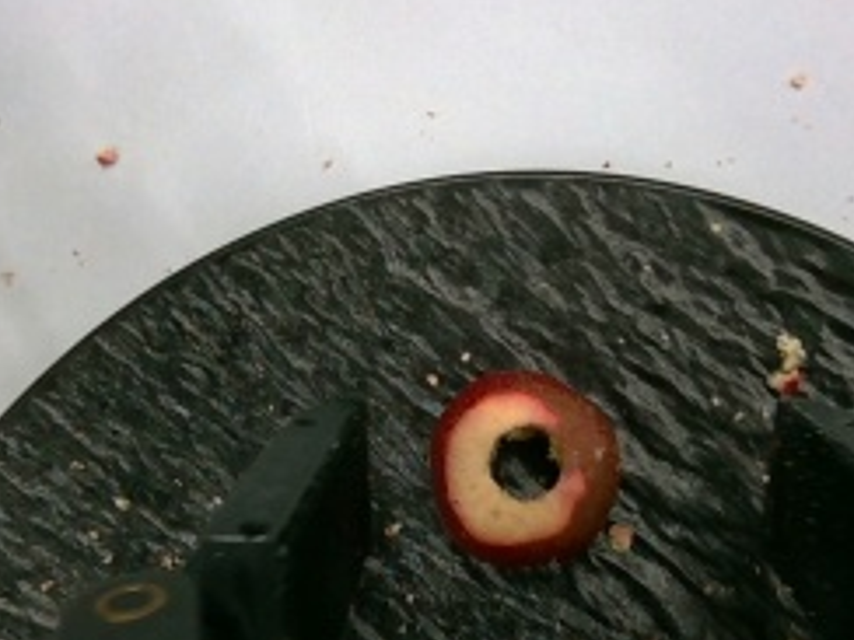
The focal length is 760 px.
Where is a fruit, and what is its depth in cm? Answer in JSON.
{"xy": [523, 438], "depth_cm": 11.1}
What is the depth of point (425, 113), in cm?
15.8
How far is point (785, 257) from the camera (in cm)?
12.1
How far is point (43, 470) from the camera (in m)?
0.122
